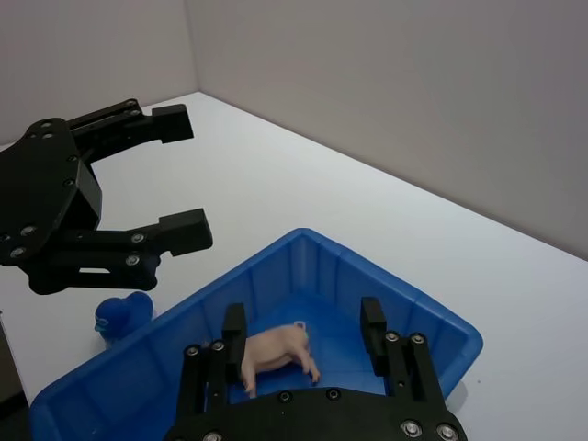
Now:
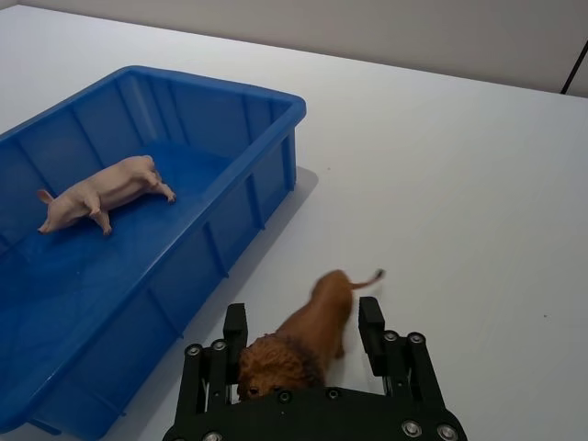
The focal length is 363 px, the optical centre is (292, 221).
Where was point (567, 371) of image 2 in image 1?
out of view
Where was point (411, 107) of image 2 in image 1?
[581, 314]
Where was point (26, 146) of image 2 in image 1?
[206, 304]
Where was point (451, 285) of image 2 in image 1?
out of view
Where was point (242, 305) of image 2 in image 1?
out of view
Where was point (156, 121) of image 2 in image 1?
[311, 276]
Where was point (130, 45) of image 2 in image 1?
[286, 157]
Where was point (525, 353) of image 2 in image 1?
out of view
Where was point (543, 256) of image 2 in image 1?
out of view
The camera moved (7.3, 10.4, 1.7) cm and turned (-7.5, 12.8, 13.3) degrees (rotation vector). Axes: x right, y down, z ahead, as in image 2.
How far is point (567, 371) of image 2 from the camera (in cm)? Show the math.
Match in image 1: out of view, so can't triangulate
Estimated depth ≈ 18.7 cm
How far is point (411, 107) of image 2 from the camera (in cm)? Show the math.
Match in image 1: (581, 314)
Lens distortion: small
With the camera's turn undone = (581, 314) rotated by (7.5, -12.8, -13.3) degrees = (471, 206)
Shift in y = 206 - 107 = 99 px
Pixels from centre = 206 - 221 = -15 px
Depth = (focal length × move down - pixels from centre × move ahead) / shift = (363 × 10.4 - (-15) × 1.7) / 99 = (3775.2 - (-25.5)) / 99 = 3800.7 / 99 = 38.4 cm
